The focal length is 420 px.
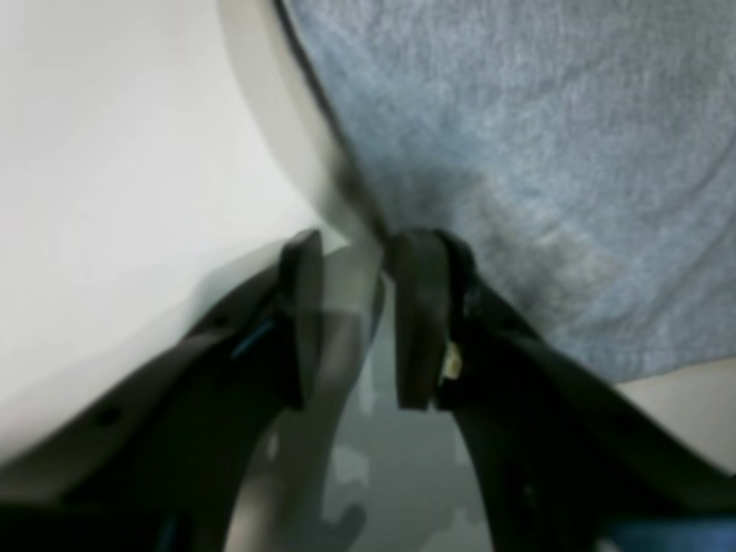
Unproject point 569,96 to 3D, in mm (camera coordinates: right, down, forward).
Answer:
(83, -74, 170)

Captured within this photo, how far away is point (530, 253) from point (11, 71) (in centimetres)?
16.8

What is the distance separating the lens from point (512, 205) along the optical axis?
0.534 ft

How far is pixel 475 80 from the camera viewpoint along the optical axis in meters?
0.149

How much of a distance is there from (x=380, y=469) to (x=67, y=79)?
150mm

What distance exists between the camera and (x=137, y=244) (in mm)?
112

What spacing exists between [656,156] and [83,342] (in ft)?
0.804

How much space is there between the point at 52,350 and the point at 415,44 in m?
0.137

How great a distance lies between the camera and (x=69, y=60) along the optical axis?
0.101 meters

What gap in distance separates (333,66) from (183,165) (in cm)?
5.2

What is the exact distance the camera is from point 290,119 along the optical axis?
12.3cm

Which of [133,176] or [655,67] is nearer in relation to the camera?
[133,176]

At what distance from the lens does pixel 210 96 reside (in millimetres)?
115

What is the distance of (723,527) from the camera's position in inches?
1.65

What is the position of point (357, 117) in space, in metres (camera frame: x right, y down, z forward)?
(-0.003, -0.049, 0.130)

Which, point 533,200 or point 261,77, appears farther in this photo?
point 533,200

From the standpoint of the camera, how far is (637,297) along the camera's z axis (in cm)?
19.6

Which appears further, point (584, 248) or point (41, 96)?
point (584, 248)

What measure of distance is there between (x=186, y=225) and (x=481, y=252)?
4.02 inches

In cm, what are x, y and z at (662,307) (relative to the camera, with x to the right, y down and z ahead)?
(14.9, 1.6, 20.7)

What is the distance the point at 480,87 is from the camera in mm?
150
